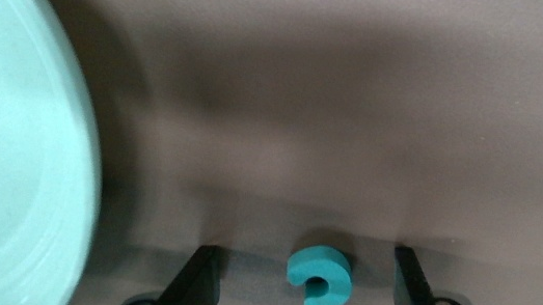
How far sideways, vertically and forward or back is the glossy green plate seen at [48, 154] from the tool tip (inches)?
=> Left by 3.1 inches, then up by 2.1 inches, then back by 1.3 inches
